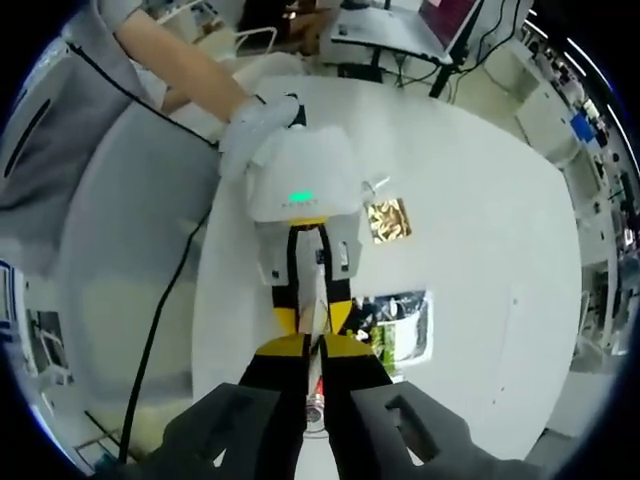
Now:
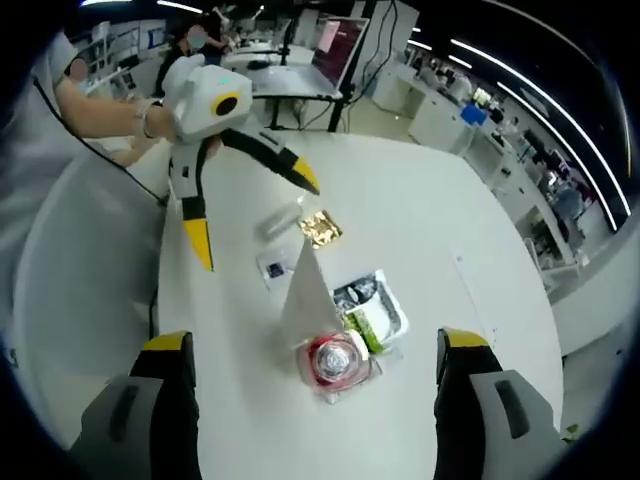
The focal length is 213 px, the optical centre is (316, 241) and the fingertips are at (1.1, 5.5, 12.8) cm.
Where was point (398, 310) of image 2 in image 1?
[429, 337]
